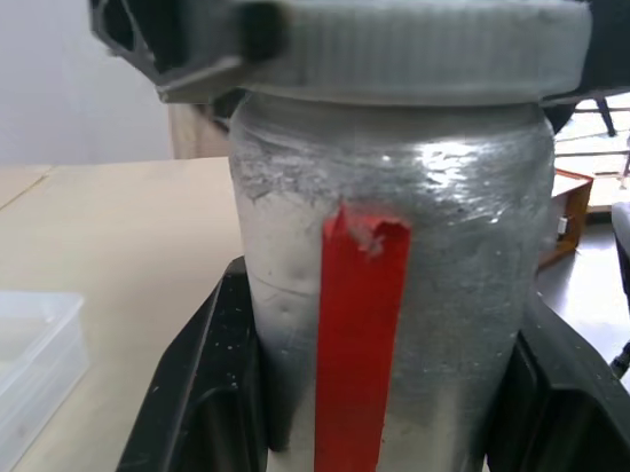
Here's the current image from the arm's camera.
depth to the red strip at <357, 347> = 6 centimetres
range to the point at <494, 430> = 7 centimetres
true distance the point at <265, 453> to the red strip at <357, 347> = 3 centimetres
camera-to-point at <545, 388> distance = 6 centimetres
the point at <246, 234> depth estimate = 6 centimetres
